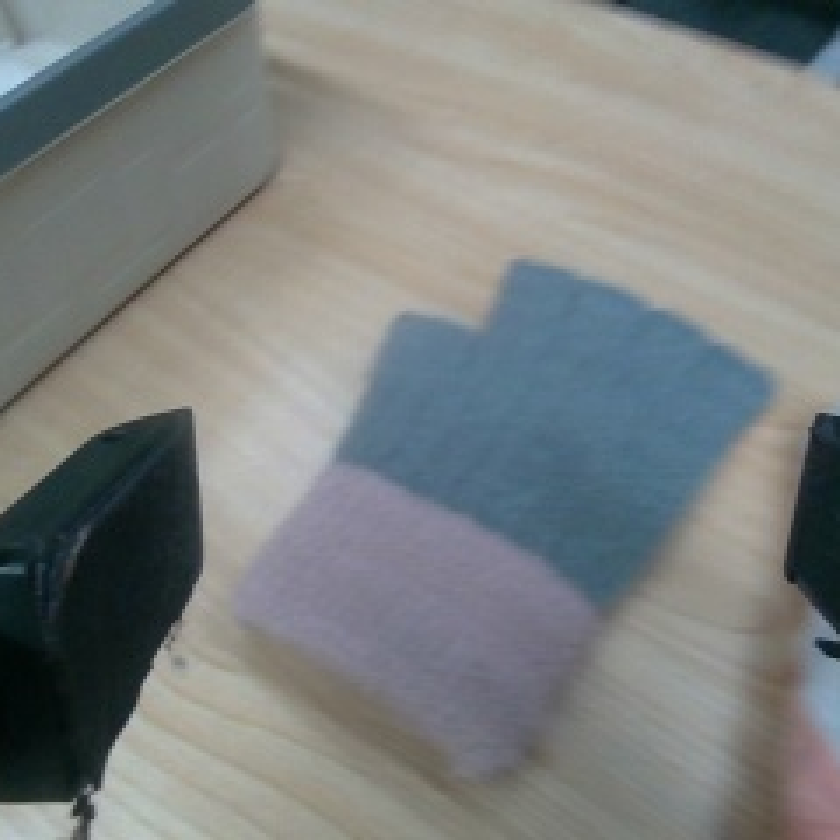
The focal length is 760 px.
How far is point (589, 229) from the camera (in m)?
0.284
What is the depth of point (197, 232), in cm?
27.6
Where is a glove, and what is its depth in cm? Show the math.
Position in the image: (519, 509)
Edge pixels: (361, 402), (631, 584)
Size in the image = √((631 - 361)² + (584 - 402)²) = 326 px
Actual size ≈ 9.3 cm
Depth = focal length × actual size / size in the image = 760 × 9.3 / 326 = 21.7 cm
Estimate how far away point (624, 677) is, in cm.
19.2
